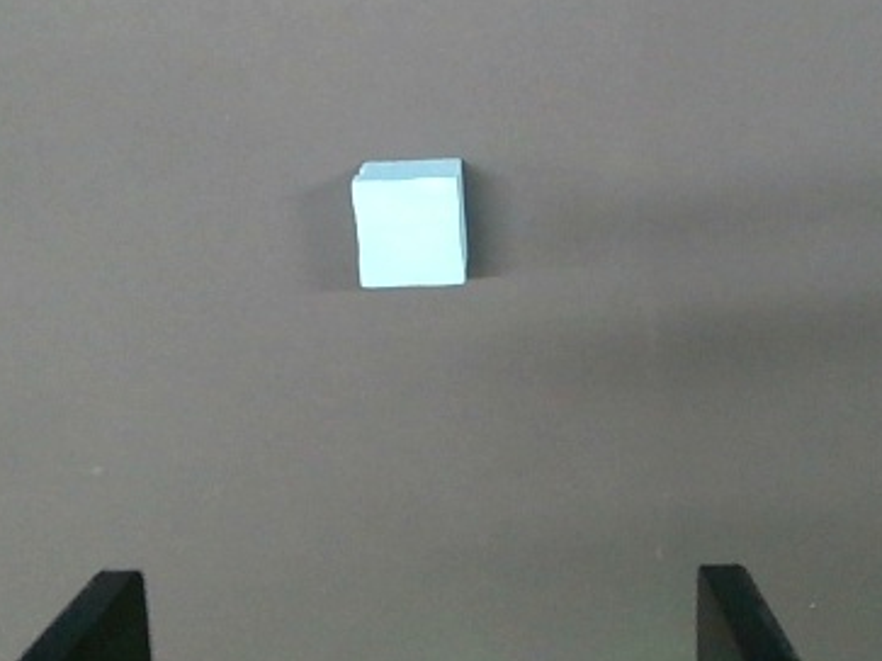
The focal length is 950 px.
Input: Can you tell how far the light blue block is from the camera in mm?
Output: 526 millimetres.
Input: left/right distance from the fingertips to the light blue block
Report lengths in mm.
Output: Left: 32 millimetres.
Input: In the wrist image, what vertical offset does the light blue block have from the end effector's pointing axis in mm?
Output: Up: 57 millimetres.
